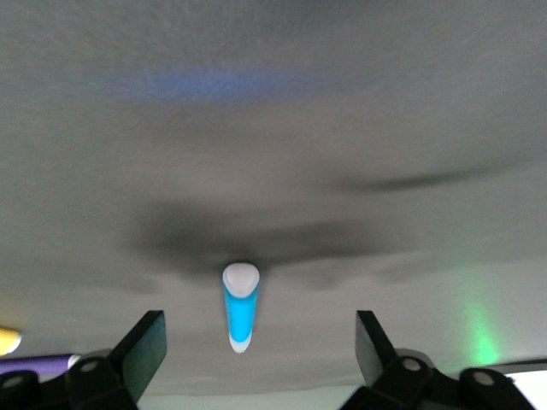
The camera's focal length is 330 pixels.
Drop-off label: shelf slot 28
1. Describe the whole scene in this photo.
Two black gripper fingers reach in from the lower corners over a plain grey surface with soft shadows. Between them lies a small blue object with white ends, and parts of yellow and purple objects show at the left edge. Faint blue and green patches of light fall on the surface.
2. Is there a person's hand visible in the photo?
No, there isn't.
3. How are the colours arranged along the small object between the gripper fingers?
It has a bright blue middle section with white at both ends.
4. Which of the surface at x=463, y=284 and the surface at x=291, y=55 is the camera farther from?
the surface at x=463, y=284
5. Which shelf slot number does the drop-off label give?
The label gives shelf slot 28.
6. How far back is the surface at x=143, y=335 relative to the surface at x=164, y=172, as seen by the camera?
about 1.6 inches
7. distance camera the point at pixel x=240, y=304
about 5.9 inches
